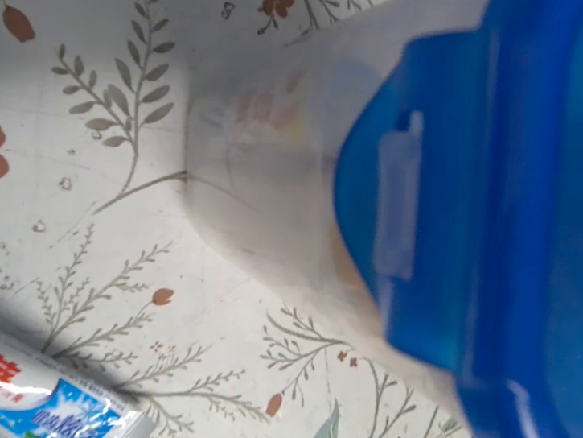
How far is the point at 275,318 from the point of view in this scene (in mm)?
207

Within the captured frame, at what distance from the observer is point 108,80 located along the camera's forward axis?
171mm

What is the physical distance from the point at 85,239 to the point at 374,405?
0.136m

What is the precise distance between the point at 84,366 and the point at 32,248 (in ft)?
0.131

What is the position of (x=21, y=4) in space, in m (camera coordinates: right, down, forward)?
(-0.078, -0.059, 0.157)

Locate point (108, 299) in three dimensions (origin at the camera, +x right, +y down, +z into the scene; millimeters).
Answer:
(-59, 24, 179)

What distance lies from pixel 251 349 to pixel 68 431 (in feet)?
0.212

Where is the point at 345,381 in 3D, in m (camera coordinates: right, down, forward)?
(0.023, 0.062, 0.226)

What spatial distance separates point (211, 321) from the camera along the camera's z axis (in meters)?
0.196

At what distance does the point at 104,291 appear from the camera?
179 millimetres

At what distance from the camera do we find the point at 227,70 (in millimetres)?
187

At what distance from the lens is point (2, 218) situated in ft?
0.534

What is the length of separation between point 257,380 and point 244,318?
24 mm

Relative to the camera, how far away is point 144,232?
182mm

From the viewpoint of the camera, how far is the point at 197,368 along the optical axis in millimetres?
196

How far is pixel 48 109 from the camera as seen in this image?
0.164m
